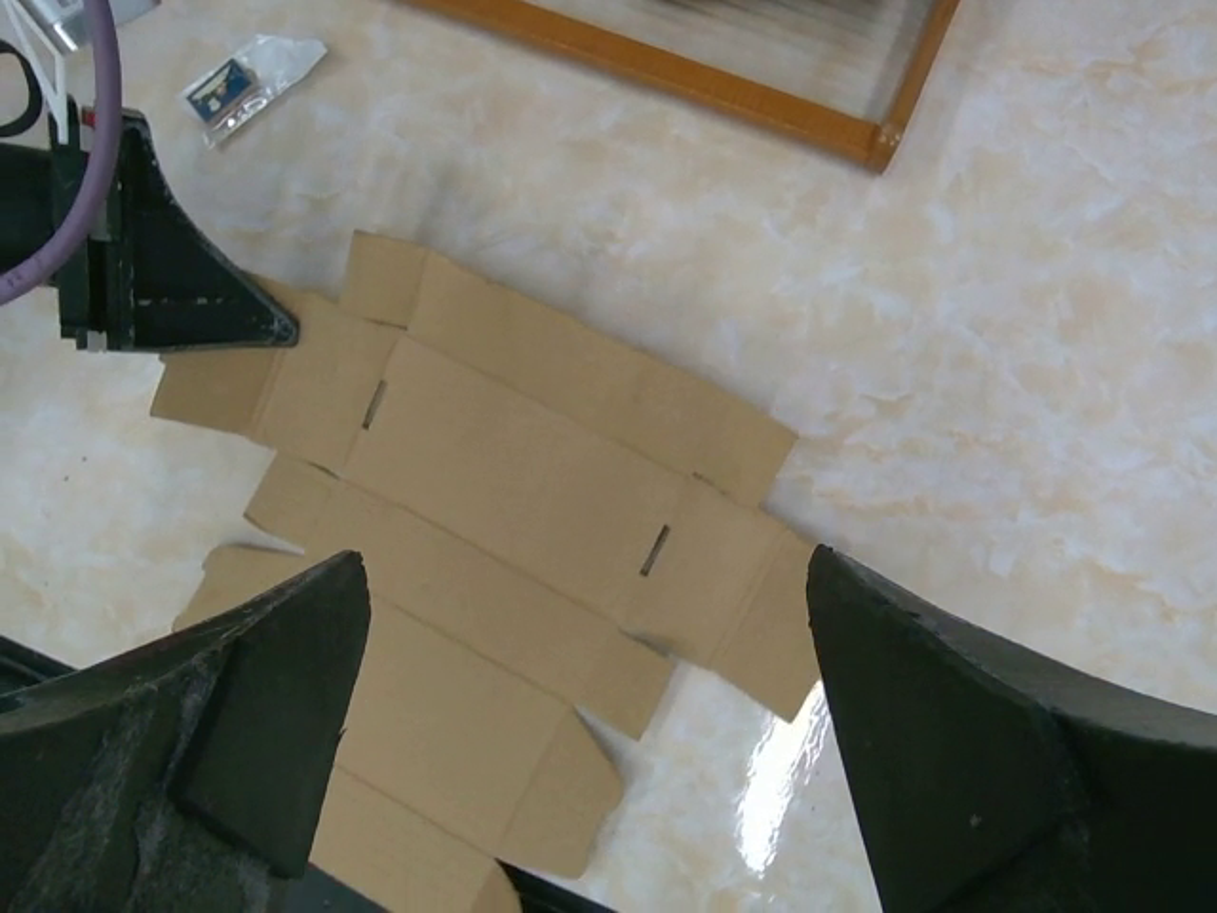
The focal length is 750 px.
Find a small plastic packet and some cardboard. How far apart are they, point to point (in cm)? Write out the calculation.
Small plastic packet: at (234, 94), depth: about 44.8 cm
Cardboard: at (542, 489), depth: about 41.3 cm
Gap across the image: about 30.6 cm
Depth gap = 44.8 - 41.3 = 3.5 cm
Distance = sqrt(gap across the image^2 + depth gap^2) = sqrt(30.6^2 + 3.5^2) = 30.8 cm
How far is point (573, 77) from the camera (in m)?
0.440
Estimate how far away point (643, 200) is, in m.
0.428
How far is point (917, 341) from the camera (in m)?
0.407
